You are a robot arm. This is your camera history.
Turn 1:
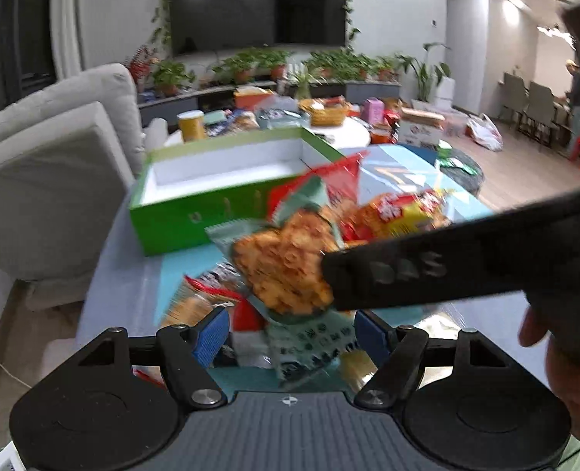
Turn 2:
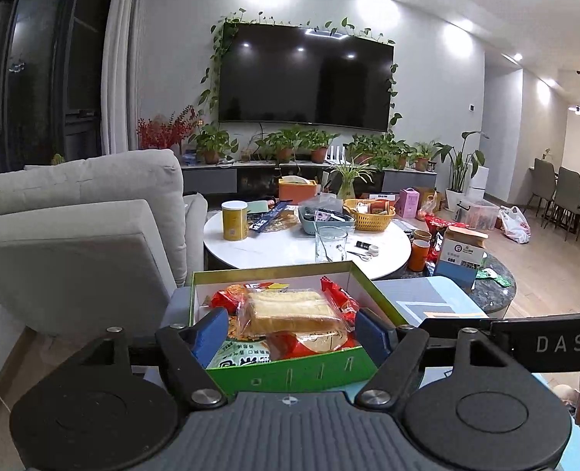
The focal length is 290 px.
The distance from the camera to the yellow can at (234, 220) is 36.0 in.
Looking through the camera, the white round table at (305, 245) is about 36.7 in away.
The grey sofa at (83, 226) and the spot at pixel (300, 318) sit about 14.1 in from each other.
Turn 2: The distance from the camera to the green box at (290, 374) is 11.3 in.
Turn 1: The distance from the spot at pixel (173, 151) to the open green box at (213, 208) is 8.0 in.
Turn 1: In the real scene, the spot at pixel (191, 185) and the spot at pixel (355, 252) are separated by 16.3 in, point to point.
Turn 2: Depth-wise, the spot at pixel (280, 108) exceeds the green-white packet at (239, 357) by 79.2 in.
